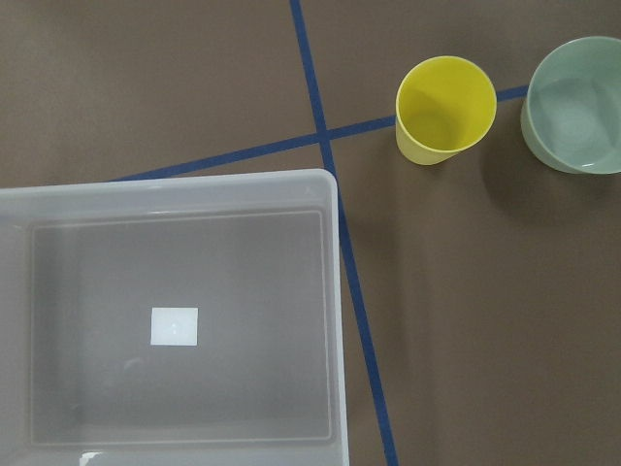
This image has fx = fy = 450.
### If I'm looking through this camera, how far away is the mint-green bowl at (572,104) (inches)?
16.6 in

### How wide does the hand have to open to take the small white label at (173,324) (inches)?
1.8 in

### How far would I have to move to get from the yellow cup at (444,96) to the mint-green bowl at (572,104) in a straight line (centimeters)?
12.6 cm

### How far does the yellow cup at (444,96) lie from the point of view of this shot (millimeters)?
408 mm

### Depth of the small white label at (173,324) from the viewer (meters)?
0.431 m

